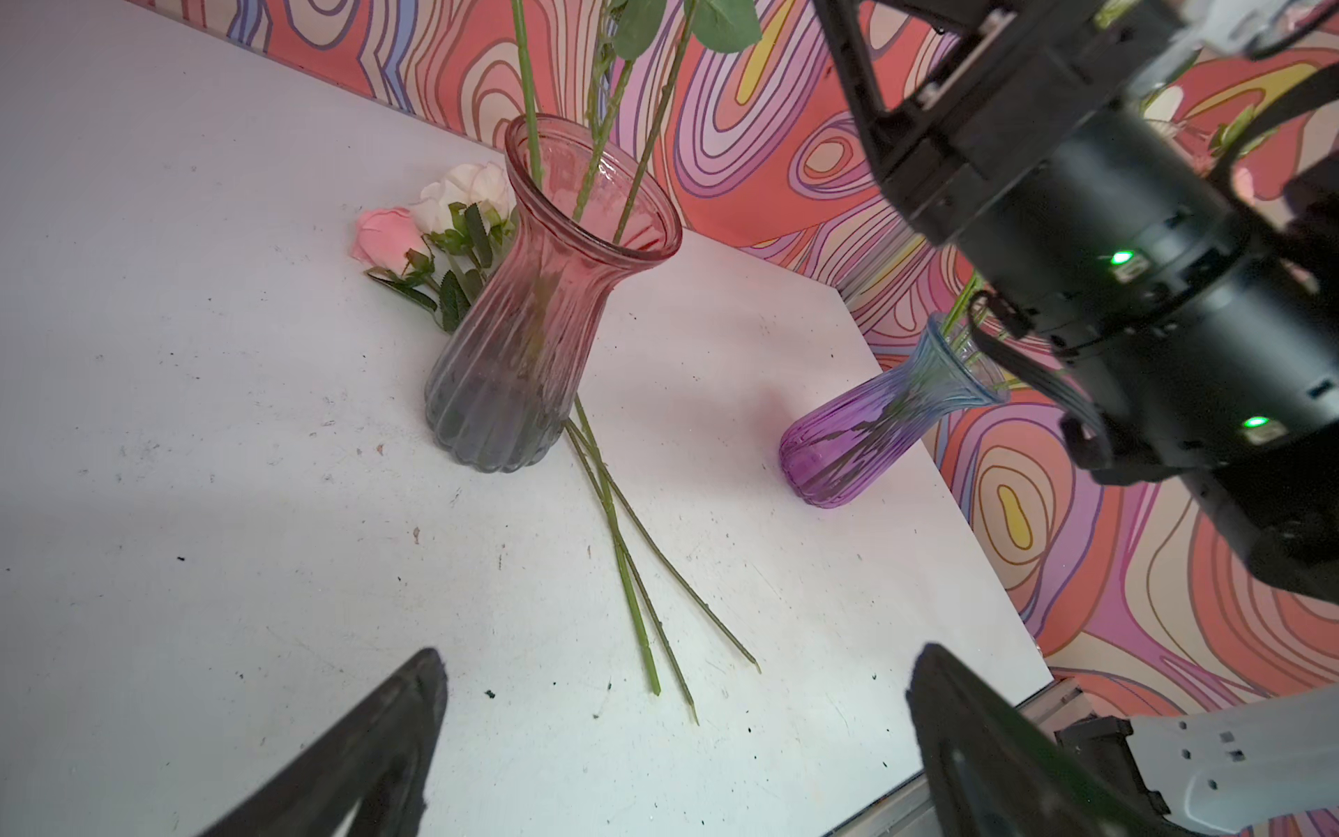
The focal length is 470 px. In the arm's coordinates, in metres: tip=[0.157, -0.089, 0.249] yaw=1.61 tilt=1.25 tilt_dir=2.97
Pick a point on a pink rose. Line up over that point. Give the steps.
Pink rose: pixel (388, 236)
Where the gripper would land: (421, 788)
Error right in the image ≈ -0.138 m
Error up in the image ≈ 0.323 m
Image right, in the arm's axes = (cos(yaw), sin(yaw)) = (cos(1.61), sin(1.61)) = (-0.039, 0.999)
Image up, in the arm's axes = (-sin(yaw), cos(yaw)) = (-0.999, -0.039)
Move = error right × image right + error up × image up = -0.138 × (-0.039, 0.999) + 0.323 × (-0.999, -0.039) = (-0.317, -0.150) m
Target = tip + move = (0.157, -0.089) + (-0.317, -0.150) = (-0.160, -0.239) m
Distance to move = √((-0.317)² + (-0.150)²) = 0.351 m
Lined up already (within 0.02 m)? 0.351 ≥ 0.02, so no
